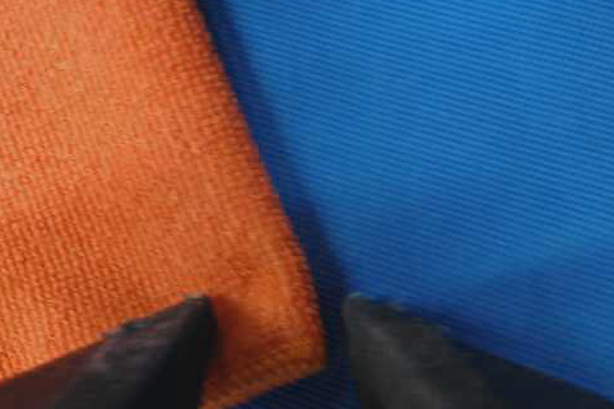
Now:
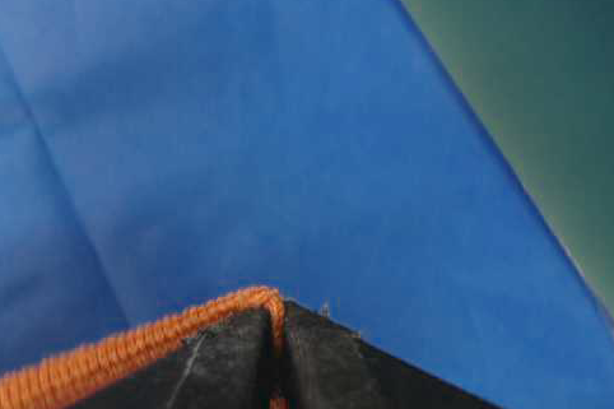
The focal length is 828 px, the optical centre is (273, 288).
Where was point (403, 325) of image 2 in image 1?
out of view
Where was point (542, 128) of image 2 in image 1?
out of view
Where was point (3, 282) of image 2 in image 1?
out of view
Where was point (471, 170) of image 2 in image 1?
out of view
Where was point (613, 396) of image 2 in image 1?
out of view
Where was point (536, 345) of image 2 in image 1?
out of view
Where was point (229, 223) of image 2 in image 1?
out of view
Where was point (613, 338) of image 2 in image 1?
out of view
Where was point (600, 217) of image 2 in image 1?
out of view
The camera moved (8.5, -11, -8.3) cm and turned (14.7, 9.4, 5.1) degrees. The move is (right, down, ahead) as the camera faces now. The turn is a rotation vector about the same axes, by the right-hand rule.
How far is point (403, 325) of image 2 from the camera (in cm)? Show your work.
Match in image 1: out of view, so can't triangulate
Depth by eye ≈ 30.8 cm
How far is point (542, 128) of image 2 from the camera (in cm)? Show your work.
Match in image 1: out of view, so can't triangulate
Depth by eye ≈ 34.9 cm
